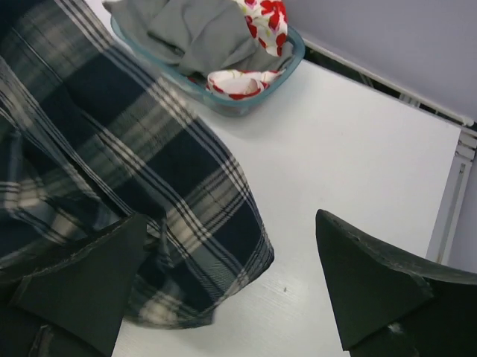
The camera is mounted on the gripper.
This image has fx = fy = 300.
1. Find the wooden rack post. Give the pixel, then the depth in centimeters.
Wooden rack post not found.
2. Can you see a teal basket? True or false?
True.
